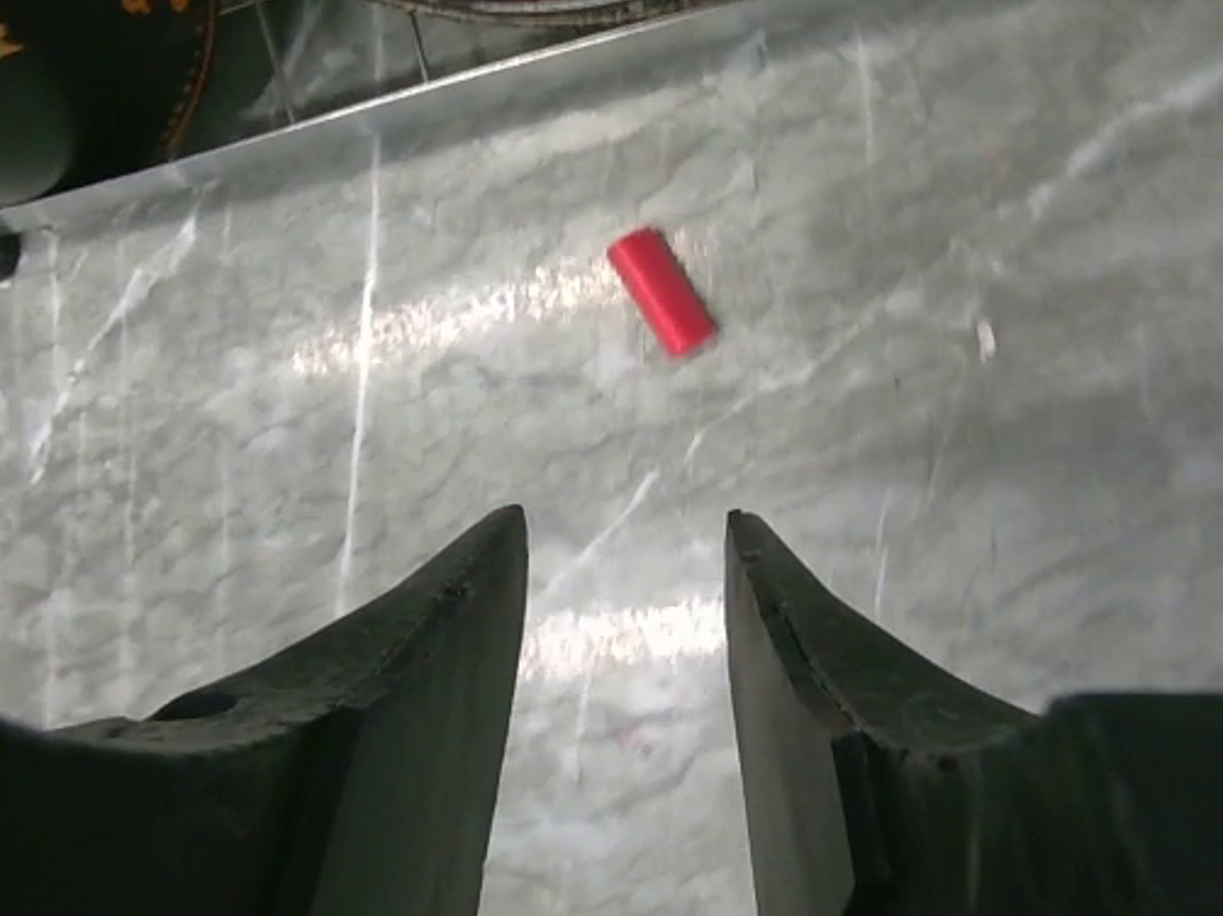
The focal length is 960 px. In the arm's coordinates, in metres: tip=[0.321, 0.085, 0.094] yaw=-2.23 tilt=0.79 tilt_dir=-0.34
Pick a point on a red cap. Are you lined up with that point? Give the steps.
Red cap: at (663, 293)
Going straight down, the gripper lands at: (744, 449)
Offset right in the image ≈ -0.017 m
Offset up in the image ≈ 0.037 m
Image right, in the arm's axes = (cos(yaw), sin(yaw)) = (cos(-2.23), sin(-2.23)) = (-0.612, -0.790)
Image up, in the arm's axes = (-sin(yaw), cos(yaw)) = (0.790, -0.612)
Move = offset right × image right + offset up × image up = -0.017 × (-0.612, -0.790) + 0.037 × (0.790, -0.612) = (0.040, -0.009) m
Target = tip + move = (0.321, 0.085) + (0.040, -0.009) = (0.361, 0.076) m
Length of the move = √(0.040² + (-0.009)²) = 0.041 m
Lined up (within 0.02 m)? 0.041 ≥ 0.02, so no
